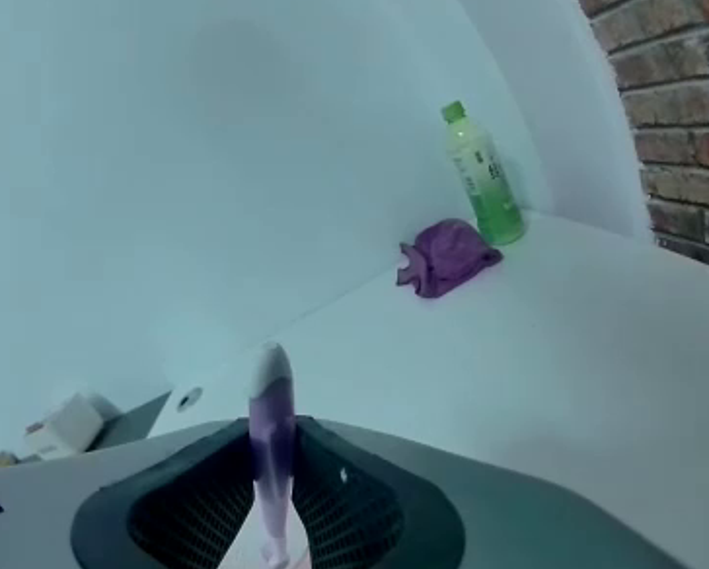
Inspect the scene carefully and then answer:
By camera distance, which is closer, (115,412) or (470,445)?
(470,445)

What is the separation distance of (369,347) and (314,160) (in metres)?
0.310

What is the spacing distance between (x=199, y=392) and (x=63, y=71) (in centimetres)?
70.8

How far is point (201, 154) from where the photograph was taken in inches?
16.73

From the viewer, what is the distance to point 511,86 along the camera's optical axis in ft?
1.116

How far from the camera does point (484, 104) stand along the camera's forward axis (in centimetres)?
39.5

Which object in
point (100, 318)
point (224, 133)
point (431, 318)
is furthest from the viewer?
point (100, 318)

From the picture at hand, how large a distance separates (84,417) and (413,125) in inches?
36.75

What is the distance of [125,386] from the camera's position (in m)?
0.531

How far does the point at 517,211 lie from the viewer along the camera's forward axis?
0.405 m

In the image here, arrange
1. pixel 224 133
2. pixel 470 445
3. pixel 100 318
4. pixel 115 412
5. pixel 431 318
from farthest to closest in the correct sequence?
pixel 115 412 → pixel 100 318 → pixel 224 133 → pixel 431 318 → pixel 470 445

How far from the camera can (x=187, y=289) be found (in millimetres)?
492

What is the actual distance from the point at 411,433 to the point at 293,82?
50.9cm

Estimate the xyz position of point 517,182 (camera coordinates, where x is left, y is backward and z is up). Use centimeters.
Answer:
(-25.0, -42.8, 14.9)

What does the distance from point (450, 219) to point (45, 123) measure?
0.813 metres

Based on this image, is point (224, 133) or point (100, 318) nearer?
point (224, 133)

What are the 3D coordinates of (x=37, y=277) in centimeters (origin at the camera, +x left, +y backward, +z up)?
(69.3, -40.9, 1.2)

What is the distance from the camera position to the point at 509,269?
37.5 cm

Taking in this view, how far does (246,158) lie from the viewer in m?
0.443

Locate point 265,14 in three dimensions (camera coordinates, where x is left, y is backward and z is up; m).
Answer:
(0.116, -0.367, 0.451)

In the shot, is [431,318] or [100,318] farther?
[100,318]

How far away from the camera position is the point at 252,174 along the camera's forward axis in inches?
17.85

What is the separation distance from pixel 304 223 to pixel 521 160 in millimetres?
350
